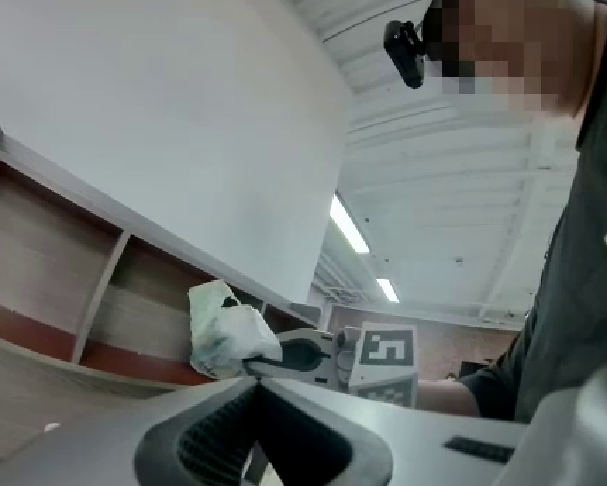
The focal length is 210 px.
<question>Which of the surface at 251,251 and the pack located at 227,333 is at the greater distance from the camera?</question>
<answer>surface at 251,251</answer>
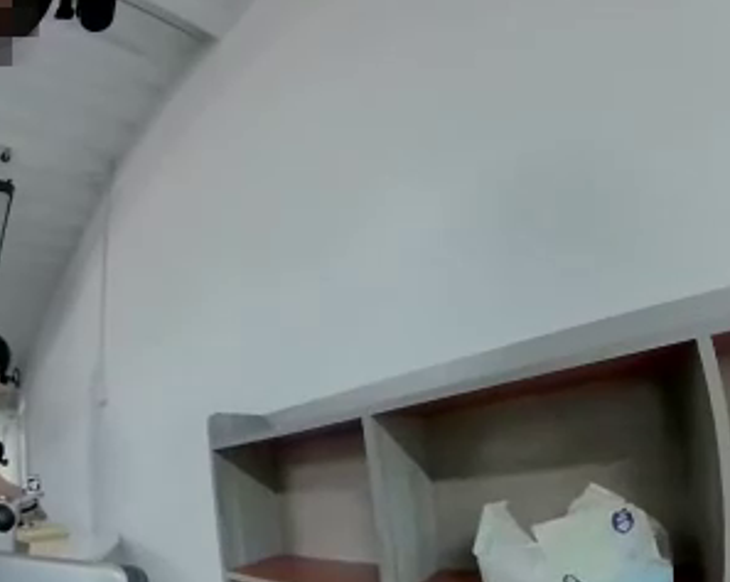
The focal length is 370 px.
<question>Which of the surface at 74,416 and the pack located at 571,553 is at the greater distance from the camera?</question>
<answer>surface at 74,416</answer>
